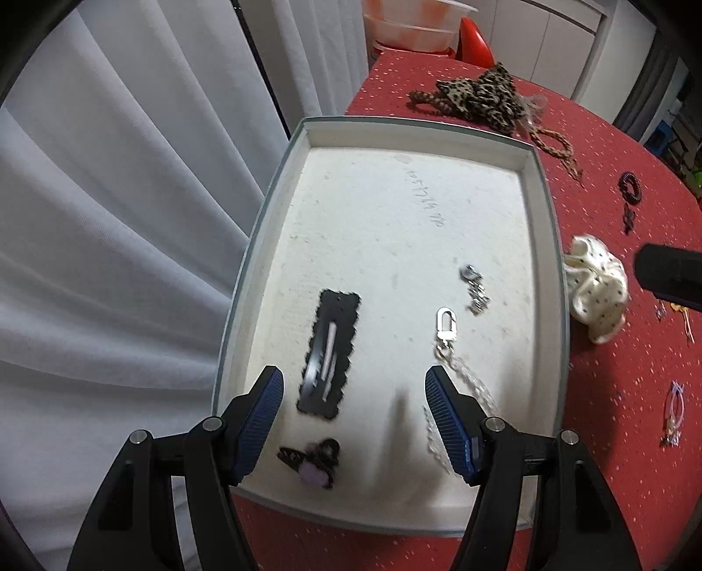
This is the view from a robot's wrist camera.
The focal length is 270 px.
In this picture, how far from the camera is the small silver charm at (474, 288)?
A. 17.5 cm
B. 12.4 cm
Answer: A. 17.5 cm
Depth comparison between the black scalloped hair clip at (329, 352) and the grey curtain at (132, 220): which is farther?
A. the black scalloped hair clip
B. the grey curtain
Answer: B. the grey curtain
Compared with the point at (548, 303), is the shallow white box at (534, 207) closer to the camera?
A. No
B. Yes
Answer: A. No
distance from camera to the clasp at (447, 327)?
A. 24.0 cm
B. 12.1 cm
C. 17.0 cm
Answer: C. 17.0 cm
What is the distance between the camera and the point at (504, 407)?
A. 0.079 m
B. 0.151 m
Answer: B. 0.151 m
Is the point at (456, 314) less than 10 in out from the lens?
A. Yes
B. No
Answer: A. Yes
